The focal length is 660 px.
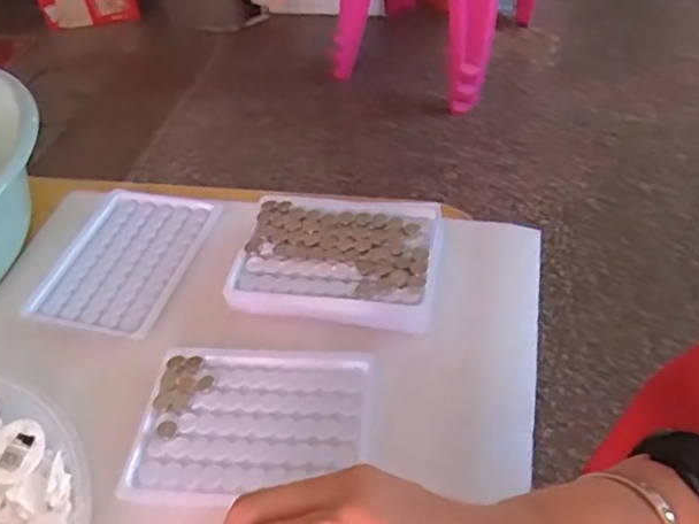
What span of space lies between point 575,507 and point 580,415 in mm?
947

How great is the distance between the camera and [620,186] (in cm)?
155.9

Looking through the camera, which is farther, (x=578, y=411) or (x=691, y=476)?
(x=578, y=411)

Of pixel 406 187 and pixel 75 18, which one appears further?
pixel 75 18

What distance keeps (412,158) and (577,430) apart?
2.676 ft

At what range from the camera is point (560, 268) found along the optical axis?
4.637ft

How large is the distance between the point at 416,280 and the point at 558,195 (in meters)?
1.254

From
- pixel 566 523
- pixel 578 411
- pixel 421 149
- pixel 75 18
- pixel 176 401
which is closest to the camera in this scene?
pixel 566 523

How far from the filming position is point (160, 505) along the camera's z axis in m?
0.340

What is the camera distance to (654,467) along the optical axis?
291 millimetres

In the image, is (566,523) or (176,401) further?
(176,401)

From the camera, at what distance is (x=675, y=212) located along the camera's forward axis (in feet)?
4.835

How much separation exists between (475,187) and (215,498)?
4.421 feet

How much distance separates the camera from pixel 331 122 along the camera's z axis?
1.776m

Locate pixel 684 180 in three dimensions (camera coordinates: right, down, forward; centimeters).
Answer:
(78.2, -18.9, 154.9)

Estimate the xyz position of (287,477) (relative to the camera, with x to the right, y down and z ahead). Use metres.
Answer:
(-0.032, 0.113, 0.345)

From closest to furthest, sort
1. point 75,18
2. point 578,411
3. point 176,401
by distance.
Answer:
point 176,401
point 578,411
point 75,18

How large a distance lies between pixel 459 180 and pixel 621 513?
140.5cm

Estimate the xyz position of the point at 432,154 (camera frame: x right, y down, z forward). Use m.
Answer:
(0.216, -0.279, 1.709)

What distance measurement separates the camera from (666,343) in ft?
4.107

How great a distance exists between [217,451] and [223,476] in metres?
0.016

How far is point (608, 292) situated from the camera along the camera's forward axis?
1336 mm

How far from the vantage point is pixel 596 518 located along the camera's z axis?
10.24 inches
